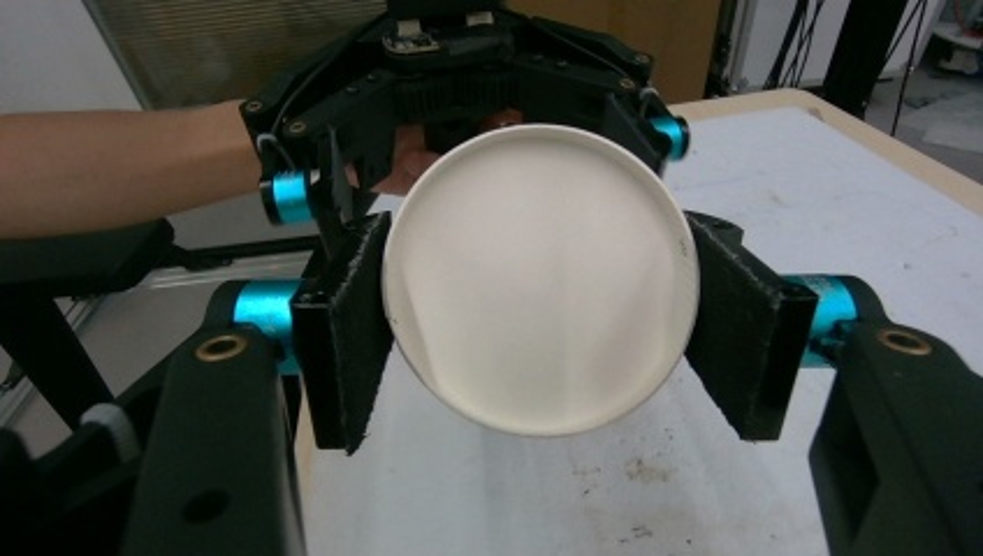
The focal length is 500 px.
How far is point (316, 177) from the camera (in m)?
0.151
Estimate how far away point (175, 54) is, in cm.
177.6
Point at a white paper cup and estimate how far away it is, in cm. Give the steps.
Pixel: (541, 272)
Opposite edges: (383, 280), (696, 280)
Size in the image = 696 − 383 = 313 px
Physical size ≈ 5.8 cm
Distance = focal length × physical size ÷ size in the image = 500 × 5.8 ÷ 313 = 9.3 cm
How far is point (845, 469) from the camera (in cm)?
7.1
